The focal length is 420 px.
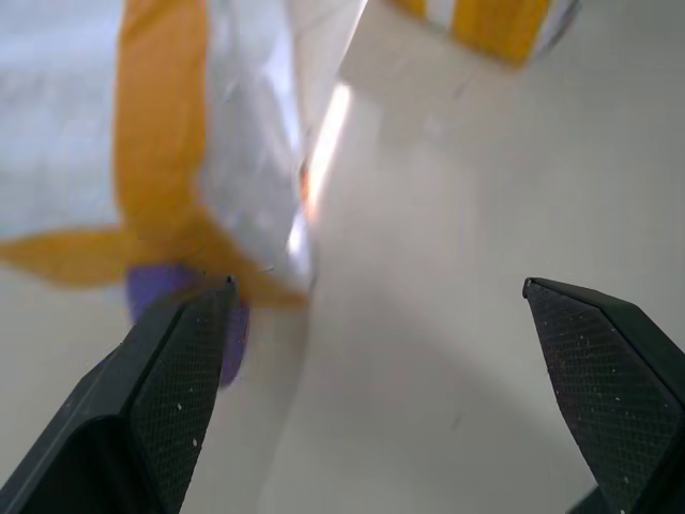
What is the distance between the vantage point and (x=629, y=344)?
0.222 ft

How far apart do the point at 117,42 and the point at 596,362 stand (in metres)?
0.172

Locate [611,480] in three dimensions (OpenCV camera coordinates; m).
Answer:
(0.046, 0.038, 0.071)

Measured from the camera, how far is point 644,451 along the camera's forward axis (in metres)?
0.063

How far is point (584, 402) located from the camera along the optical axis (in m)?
0.079

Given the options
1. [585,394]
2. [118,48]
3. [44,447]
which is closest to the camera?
[44,447]

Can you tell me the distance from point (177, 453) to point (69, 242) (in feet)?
0.378

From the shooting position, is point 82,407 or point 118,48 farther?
point 118,48

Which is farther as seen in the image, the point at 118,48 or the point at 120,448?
the point at 118,48

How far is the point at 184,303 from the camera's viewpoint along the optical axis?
0.079m

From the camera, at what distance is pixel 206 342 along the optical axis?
8.3cm

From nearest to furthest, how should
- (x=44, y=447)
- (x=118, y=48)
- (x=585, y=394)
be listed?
(x=44, y=447), (x=585, y=394), (x=118, y=48)

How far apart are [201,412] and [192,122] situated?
0.091 metres

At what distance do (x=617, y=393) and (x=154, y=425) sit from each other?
0.075 m

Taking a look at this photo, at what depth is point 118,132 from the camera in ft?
0.443

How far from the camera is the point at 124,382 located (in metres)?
0.061

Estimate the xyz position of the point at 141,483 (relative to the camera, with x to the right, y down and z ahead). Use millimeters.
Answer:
(-30, 34, 62)

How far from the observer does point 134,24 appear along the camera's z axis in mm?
147

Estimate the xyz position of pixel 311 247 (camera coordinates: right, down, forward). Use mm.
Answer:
(-22, -7, 297)

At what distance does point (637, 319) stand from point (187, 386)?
80 mm

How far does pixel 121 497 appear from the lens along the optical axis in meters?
0.060

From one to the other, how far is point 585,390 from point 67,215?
0.514ft
